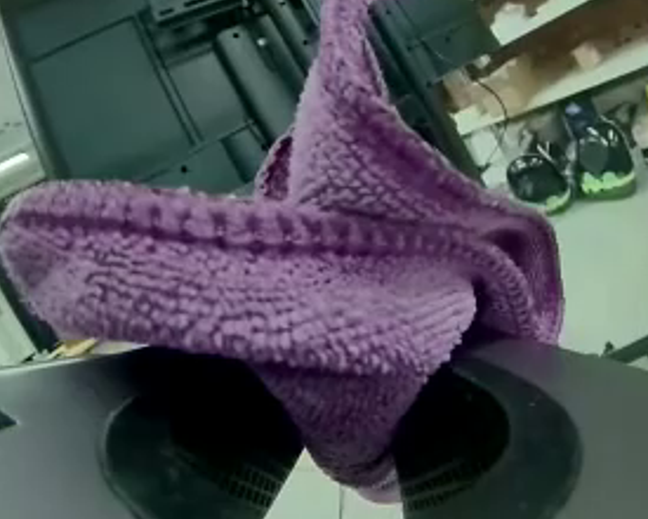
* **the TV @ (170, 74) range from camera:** 0.62 meters
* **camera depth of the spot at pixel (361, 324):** 0.07 meters
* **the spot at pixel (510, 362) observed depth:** 0.08 meters
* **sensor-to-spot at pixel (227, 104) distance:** 0.66 meters
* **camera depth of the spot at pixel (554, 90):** 1.64 meters
